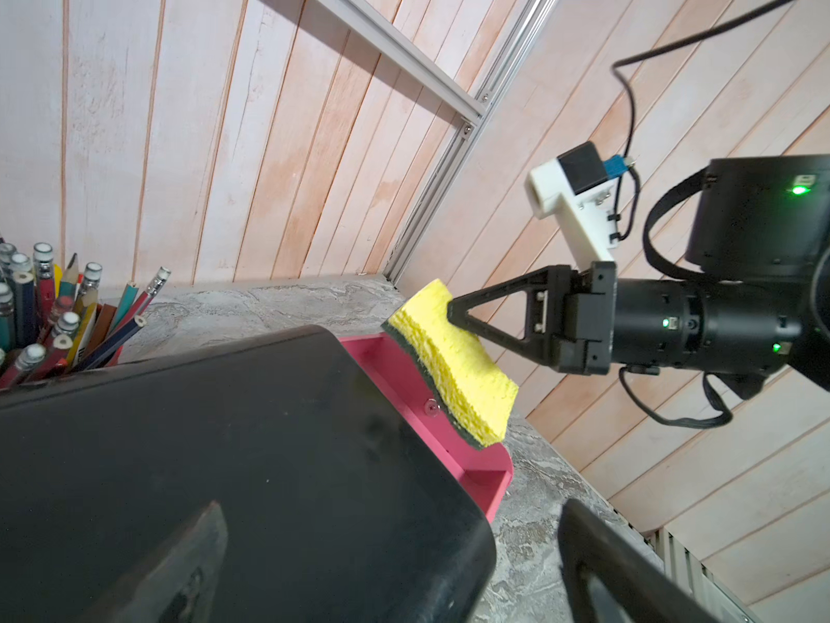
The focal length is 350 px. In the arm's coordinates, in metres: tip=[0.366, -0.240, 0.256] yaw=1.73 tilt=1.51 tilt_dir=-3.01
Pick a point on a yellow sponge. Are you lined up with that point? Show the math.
Yellow sponge: pixel (461, 371)
Going straight down, the gripper lands at: (315, 612)
Gap right in the picture ≈ 0.071 m
Gap up in the picture ≈ 0.134 m
Picture right, in the arm's axes = (cos(yaw), sin(yaw)) = (cos(1.73), sin(1.73)) = (-0.159, 0.987)
Picture up, in the arm's axes = (-sin(yaw), cos(yaw)) = (-0.987, -0.159)
Move = gap right * picture right + gap up * picture up = 0.071 * (-0.159, 0.987) + 0.134 * (-0.987, -0.159) = (-0.144, 0.049) m
New position = tip + move = (0.366, -0.240) + (-0.144, 0.049) = (0.222, -0.191) m
Distance to move = sqrt((-0.144)^2 + 0.049^2) = 0.152 m
Lined up (within 0.02 m)? 0.152 >= 0.02, so no
